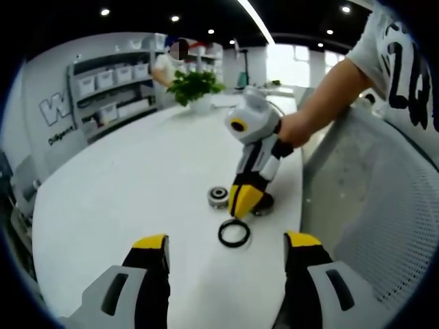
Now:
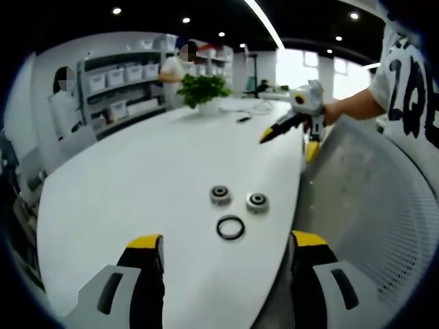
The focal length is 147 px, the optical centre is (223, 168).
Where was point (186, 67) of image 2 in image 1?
[177, 65]
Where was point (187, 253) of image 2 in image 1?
[189, 265]
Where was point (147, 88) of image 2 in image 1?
[137, 89]
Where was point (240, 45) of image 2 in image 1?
[230, 42]
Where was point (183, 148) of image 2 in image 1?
[176, 148]
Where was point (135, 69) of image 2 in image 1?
[124, 70]
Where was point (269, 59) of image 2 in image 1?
[259, 54]
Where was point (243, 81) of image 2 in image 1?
[234, 77]
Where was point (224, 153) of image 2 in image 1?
[220, 151]
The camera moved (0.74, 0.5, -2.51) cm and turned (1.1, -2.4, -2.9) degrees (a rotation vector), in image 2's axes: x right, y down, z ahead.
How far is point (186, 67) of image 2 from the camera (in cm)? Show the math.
In image 1: (177, 65)
Lens distortion: too large to triangulate
Depth by eye ≈ 139.0 cm
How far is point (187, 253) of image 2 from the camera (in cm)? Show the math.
In image 1: (189, 265)
Lens distortion: too large to triangulate
Depth by eye ≈ 18.9 cm
